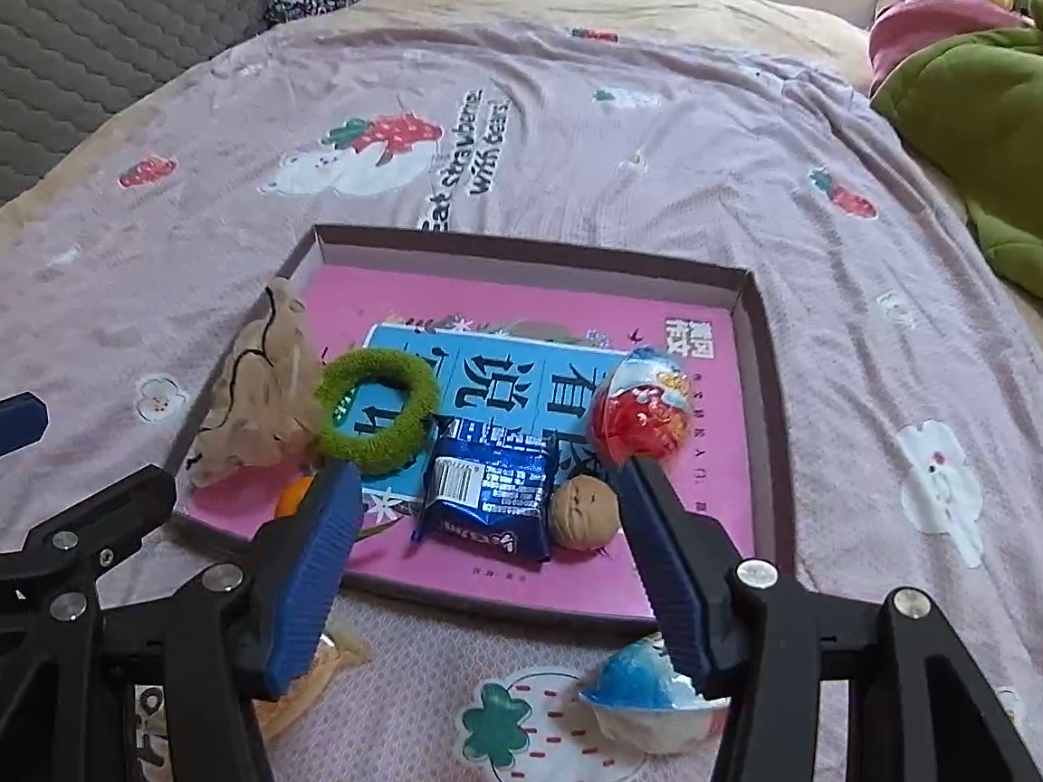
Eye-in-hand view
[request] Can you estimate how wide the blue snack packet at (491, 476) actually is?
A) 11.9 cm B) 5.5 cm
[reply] B
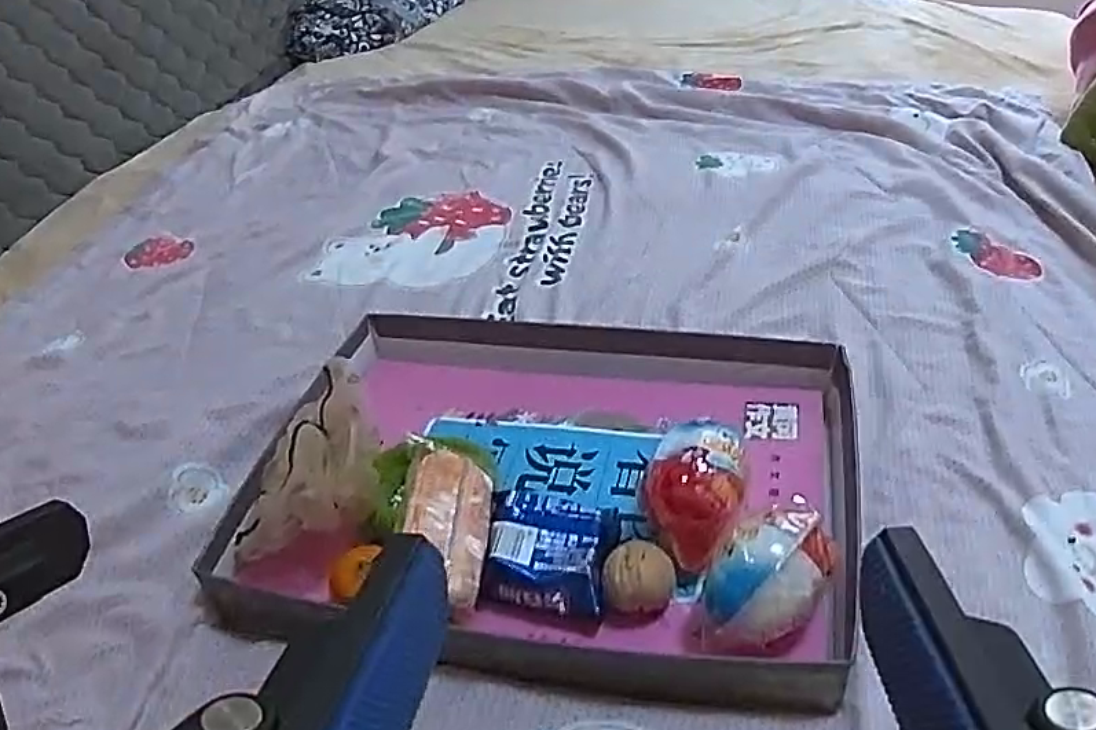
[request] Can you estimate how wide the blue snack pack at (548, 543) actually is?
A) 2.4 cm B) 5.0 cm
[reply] B
